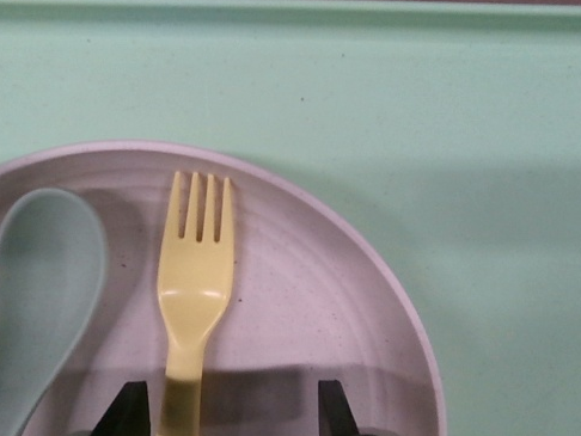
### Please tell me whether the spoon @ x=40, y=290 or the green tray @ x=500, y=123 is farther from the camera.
The green tray, it's more distant.

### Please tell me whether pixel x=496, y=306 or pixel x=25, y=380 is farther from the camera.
Pixel x=496, y=306, it's more distant.

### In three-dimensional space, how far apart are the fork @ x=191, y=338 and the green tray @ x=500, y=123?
Approximately 13.3 cm.

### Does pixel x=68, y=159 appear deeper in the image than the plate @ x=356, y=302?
No.

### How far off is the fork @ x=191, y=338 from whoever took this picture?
Close to 15.3 cm.

